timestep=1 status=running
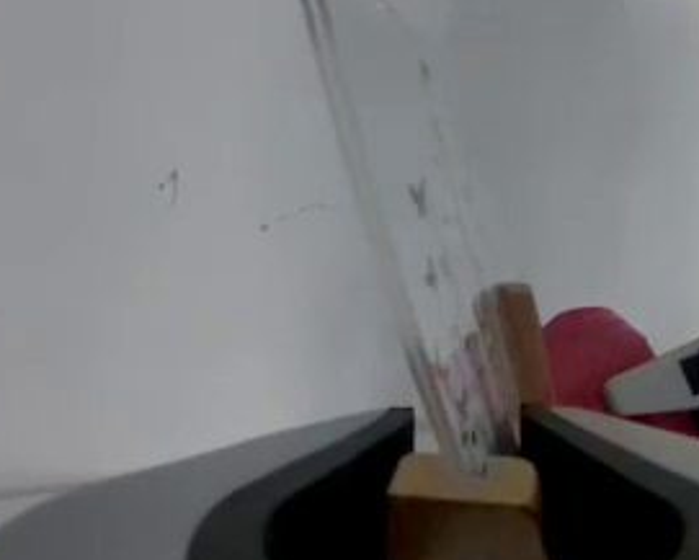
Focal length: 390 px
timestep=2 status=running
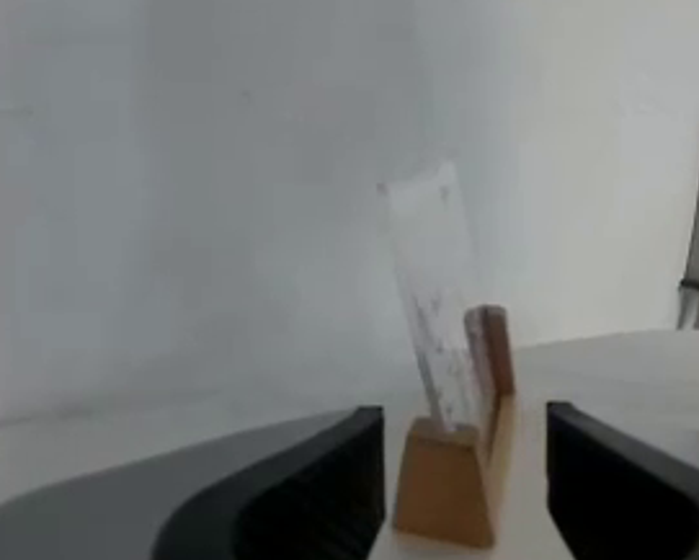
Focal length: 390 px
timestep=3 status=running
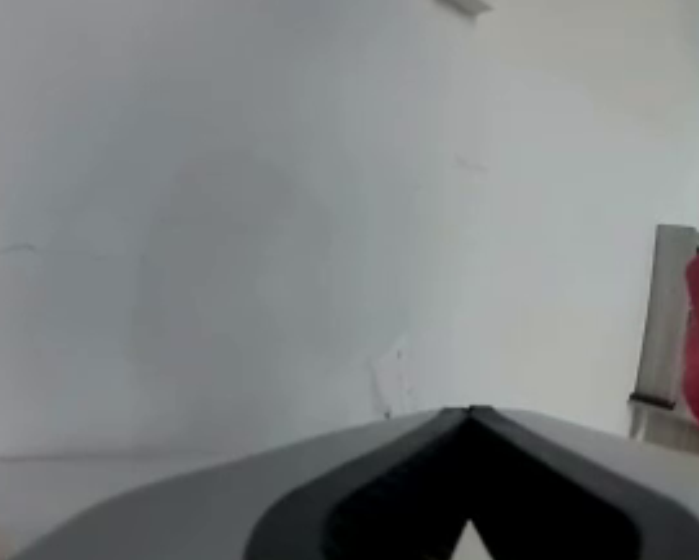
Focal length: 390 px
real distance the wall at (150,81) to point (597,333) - 94.2 centimetres
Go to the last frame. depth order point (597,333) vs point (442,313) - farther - point (597,333)
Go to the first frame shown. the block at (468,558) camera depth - 9.2 centimetres
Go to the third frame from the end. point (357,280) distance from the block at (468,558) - 19.6 centimetres
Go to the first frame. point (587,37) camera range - 23.9 centimetres
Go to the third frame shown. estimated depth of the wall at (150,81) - 30.4 centimetres
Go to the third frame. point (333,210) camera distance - 41.5 centimetres
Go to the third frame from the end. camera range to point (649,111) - 26.2 centimetres
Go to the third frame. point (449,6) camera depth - 43.0 centimetres
